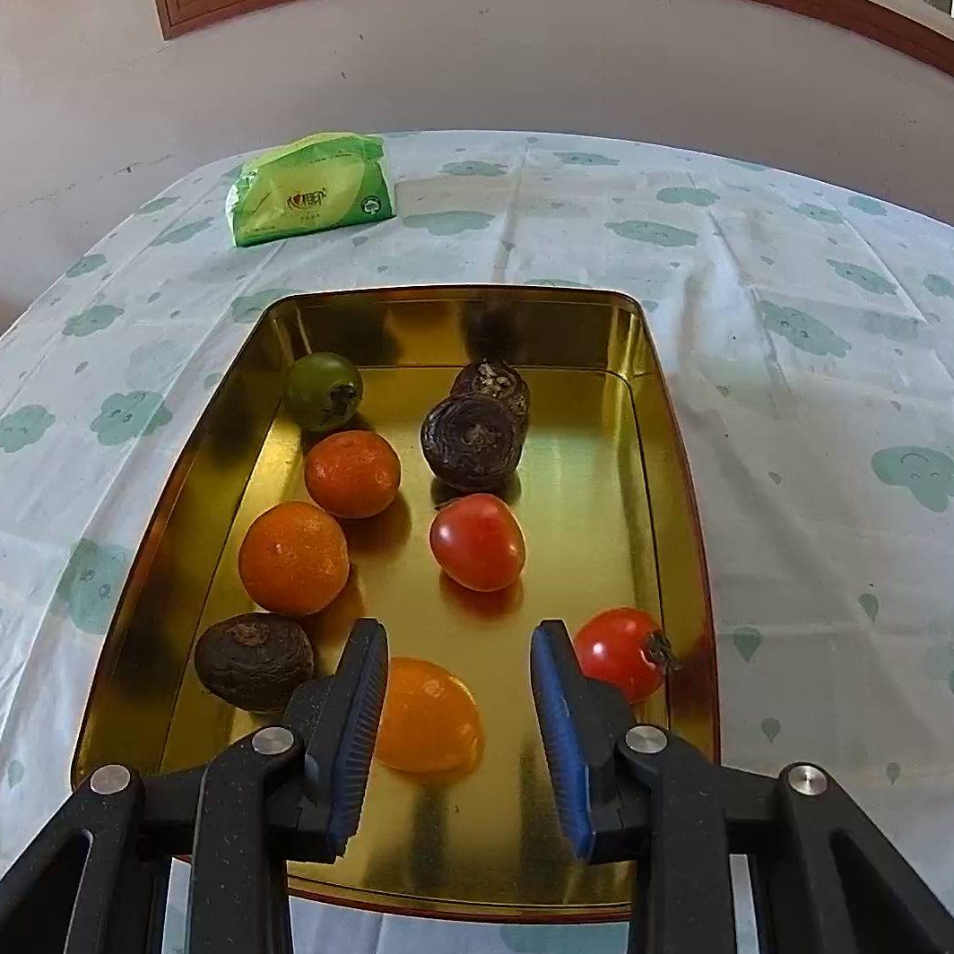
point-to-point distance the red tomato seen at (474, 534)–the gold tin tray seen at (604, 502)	6.7 centimeters
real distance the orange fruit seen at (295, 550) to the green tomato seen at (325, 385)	8.5 centimeters
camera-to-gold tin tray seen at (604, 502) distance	22.2 centimeters
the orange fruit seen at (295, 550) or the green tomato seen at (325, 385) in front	the orange fruit
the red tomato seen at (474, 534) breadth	3.0 centimeters
